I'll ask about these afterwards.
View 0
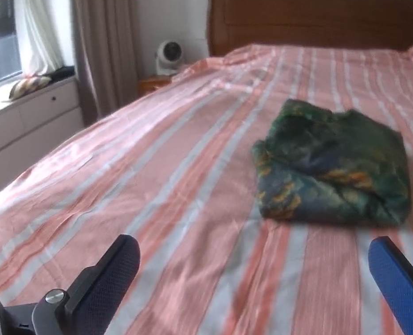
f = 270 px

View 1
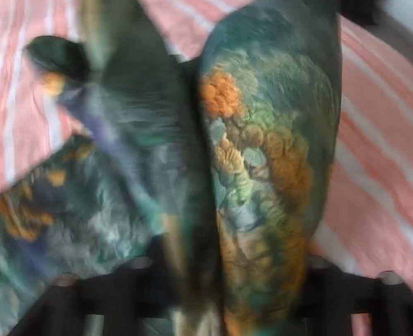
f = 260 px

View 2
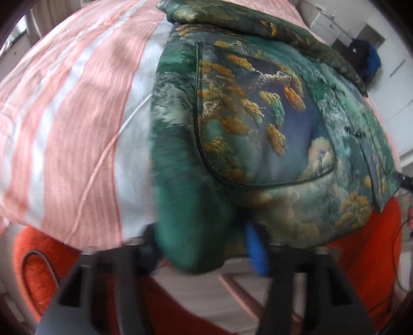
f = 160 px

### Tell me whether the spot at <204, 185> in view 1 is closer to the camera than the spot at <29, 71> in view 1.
Yep

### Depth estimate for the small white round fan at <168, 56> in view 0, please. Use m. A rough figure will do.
Looks like 2.0m.

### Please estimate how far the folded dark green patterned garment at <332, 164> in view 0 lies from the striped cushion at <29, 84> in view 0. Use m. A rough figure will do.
The distance is about 1.8m.

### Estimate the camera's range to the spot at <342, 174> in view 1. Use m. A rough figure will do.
Around 0.3m.

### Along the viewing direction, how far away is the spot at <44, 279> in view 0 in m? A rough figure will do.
Around 0.3m.

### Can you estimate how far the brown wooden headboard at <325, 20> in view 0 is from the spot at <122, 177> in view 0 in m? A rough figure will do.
Around 1.6m, point to point.

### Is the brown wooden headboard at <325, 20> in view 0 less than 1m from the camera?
Nope

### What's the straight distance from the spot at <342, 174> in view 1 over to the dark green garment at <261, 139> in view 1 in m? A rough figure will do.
Close to 0.3m.

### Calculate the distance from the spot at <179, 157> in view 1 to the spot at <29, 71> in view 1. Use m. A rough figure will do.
It comes to 0.6m.

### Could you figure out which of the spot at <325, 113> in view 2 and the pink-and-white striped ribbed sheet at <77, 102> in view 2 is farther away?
The spot at <325, 113> in view 2 is further.

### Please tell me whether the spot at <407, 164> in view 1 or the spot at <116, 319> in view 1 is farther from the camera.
The spot at <407, 164> in view 1 is the farther one.

